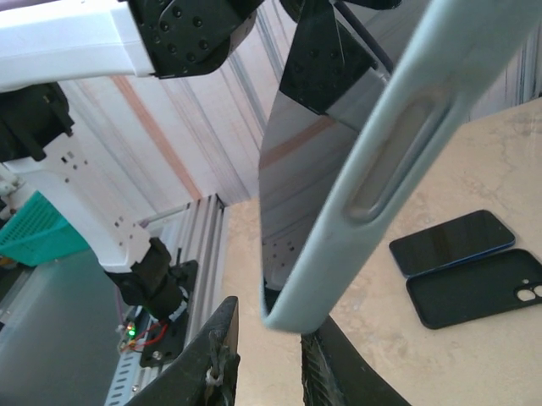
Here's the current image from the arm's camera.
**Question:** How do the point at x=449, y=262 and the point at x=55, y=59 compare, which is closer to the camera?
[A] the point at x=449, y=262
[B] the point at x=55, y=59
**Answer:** [B] the point at x=55, y=59

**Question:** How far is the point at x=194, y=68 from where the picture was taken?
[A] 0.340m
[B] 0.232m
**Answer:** [B] 0.232m

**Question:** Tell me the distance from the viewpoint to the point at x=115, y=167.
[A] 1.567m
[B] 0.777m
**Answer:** [B] 0.777m

